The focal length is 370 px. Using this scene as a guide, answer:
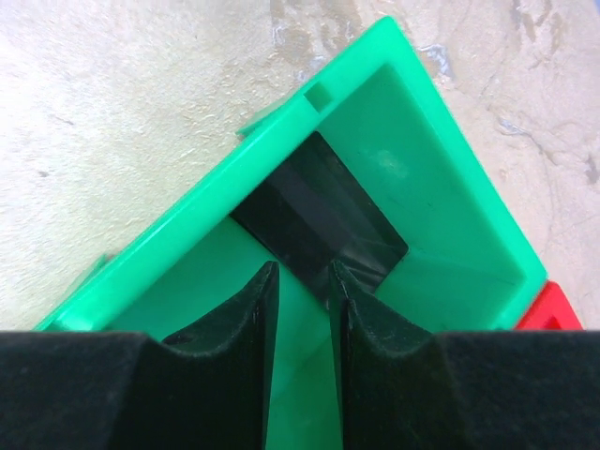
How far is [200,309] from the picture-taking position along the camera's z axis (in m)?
0.172

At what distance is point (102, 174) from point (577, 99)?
1.009 ft

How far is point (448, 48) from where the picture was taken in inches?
8.40

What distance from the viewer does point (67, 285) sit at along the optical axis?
0.496 feet

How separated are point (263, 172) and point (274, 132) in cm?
1.1

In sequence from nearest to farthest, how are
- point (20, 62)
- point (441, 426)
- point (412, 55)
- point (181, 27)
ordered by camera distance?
point (441, 426), point (412, 55), point (20, 62), point (181, 27)

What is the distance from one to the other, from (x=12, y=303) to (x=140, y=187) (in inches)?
2.63

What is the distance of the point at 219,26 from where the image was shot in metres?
0.164

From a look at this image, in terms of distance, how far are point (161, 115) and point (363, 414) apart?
0.143 metres

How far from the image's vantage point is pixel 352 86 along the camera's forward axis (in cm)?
10.5

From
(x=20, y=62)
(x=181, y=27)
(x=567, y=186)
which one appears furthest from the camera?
(x=567, y=186)

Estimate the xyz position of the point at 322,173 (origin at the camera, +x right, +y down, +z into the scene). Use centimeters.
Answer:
(0.8, -2.8, 18.2)

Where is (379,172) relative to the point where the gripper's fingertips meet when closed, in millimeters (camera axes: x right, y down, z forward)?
(34, -42, 14)

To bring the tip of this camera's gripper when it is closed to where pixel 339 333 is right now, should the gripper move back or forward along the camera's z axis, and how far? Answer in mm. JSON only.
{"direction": "back", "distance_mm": 48}

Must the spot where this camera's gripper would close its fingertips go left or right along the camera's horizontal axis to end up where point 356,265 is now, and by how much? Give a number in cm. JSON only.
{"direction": "right", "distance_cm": 2.8}

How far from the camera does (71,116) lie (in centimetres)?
14.5

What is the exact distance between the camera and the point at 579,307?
0.938ft

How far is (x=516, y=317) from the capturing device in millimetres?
143

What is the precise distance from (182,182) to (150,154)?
1.8 cm

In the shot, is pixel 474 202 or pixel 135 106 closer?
pixel 474 202

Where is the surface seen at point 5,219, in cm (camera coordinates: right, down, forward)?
(-11.6, -0.4, 14.1)

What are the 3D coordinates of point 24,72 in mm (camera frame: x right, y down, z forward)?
(-107, -60, 138)

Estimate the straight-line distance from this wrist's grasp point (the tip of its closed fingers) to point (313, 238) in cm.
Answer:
3.7

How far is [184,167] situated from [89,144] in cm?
3.8

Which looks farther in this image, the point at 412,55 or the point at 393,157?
the point at 393,157

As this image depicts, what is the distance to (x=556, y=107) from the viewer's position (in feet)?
0.831

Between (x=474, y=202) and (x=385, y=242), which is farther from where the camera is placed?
(x=385, y=242)
